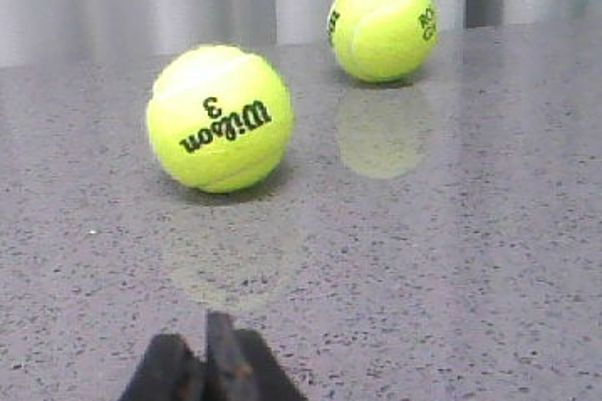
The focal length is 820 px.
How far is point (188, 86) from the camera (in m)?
0.366
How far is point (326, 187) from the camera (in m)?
0.389
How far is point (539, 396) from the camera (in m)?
0.236
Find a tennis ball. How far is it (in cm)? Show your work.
Pixel: (384, 19)
Opposite edges: (327, 26), (436, 26)
Size in pixels = 436 - 327 = 109 px
True size ~ 6.5 cm
Depth = focal length * true size / size in pixels = 820 * 6.5 / 109 = 48.9 cm
